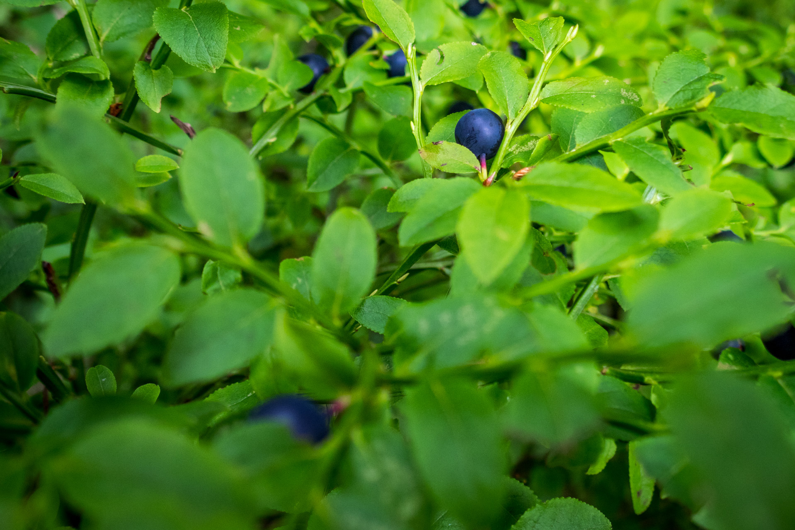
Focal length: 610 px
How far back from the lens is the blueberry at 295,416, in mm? Around 63 millimetres.
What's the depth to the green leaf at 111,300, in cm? 5.8 centimetres or so.
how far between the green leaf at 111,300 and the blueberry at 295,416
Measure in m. approx 0.021 metres
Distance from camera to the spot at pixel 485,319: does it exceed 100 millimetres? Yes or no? No
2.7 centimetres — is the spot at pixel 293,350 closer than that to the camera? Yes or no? No
